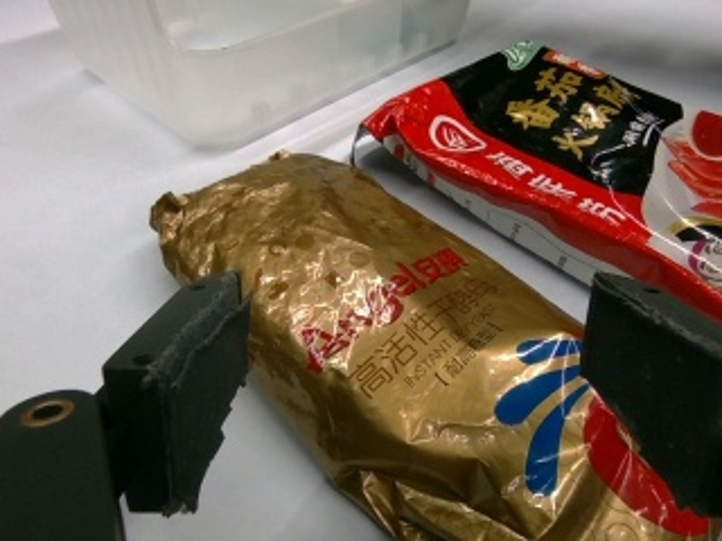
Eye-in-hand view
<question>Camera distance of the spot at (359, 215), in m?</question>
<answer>Estimated at 0.170 metres.</answer>
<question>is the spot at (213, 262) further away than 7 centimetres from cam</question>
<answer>Yes.</answer>
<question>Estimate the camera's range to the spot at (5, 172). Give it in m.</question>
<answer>Around 0.218 metres.</answer>
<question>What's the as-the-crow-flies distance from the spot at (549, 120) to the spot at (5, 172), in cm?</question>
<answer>Looks like 24.7 centimetres.</answer>
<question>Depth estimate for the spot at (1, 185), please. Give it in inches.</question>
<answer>Roughly 8.3 inches from the viewpoint.</answer>
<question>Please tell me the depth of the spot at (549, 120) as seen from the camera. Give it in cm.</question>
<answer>I'd estimate 22.8 centimetres.</answer>
